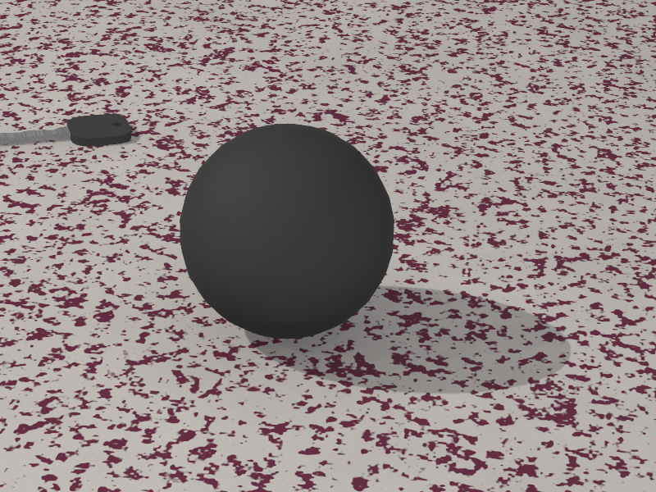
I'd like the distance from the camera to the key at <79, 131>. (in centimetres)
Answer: 68.7 centimetres.
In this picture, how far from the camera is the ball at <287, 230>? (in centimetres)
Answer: 50.8 centimetres.
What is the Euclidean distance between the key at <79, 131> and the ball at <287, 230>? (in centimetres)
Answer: 20.3 centimetres.
